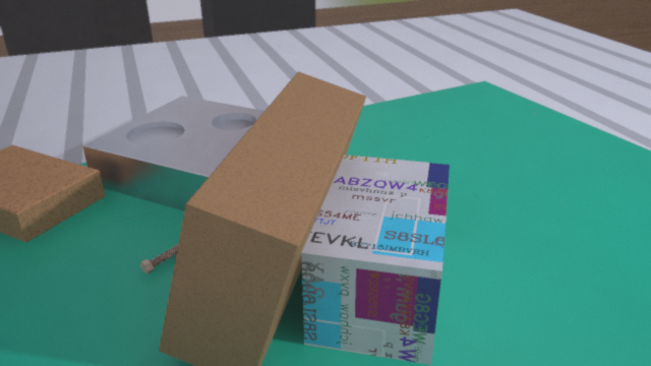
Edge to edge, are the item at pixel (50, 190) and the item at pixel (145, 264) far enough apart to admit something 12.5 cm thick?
no

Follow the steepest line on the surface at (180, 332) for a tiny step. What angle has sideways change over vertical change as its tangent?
0 deg

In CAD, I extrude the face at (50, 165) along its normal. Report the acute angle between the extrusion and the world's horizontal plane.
90 deg

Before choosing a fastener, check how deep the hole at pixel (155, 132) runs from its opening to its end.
0.4 cm

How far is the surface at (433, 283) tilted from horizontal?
90 deg

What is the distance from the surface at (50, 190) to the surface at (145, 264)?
8.4 cm

